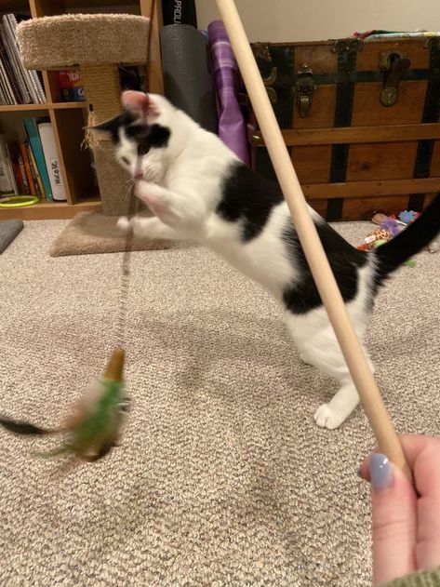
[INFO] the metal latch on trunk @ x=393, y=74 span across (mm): 73
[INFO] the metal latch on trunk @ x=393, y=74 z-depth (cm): 153
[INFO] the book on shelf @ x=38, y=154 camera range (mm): 1843
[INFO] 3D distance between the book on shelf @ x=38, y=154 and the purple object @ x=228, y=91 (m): 0.67
